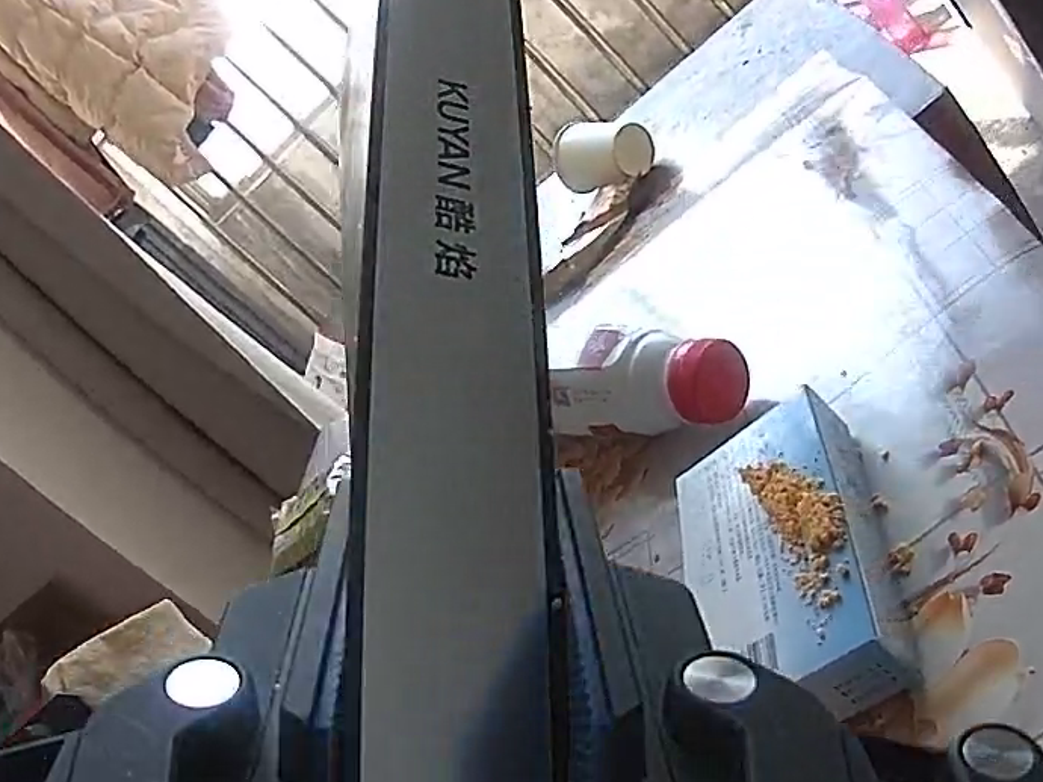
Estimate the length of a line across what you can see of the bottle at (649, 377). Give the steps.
True size ≈ 5.0 cm
Edges: (649, 330), (649, 433)
Apparent size = 433 - 330 = 103 px
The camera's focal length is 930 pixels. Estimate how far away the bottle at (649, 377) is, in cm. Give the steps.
Depth = focal length * true size / apparent size = 930 * 5.0 / 103 = 45.1 cm
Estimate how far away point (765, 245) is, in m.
0.518
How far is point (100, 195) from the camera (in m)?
2.000
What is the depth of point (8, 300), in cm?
145.6
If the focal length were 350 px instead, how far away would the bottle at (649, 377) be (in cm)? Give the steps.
Depth = focal length * true size / apparent size = 350 * 5.0 / 103 = 17.0 cm
